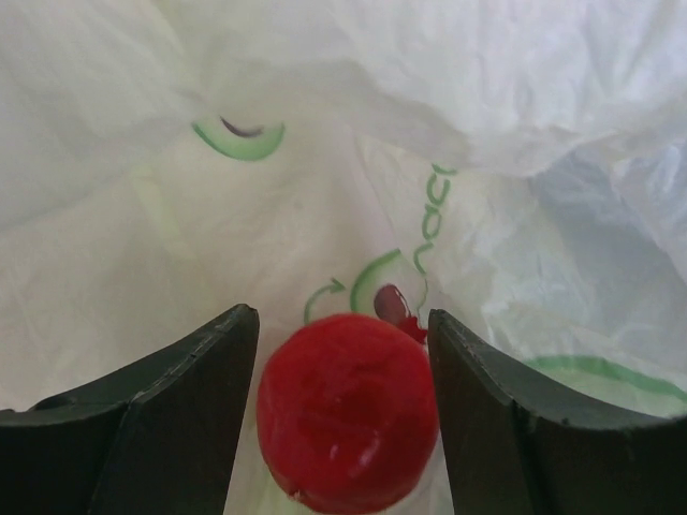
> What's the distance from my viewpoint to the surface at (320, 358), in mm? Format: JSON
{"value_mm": 142}
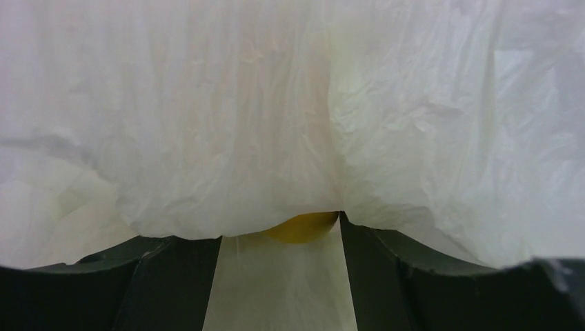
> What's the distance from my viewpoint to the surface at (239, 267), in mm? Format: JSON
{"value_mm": 153}
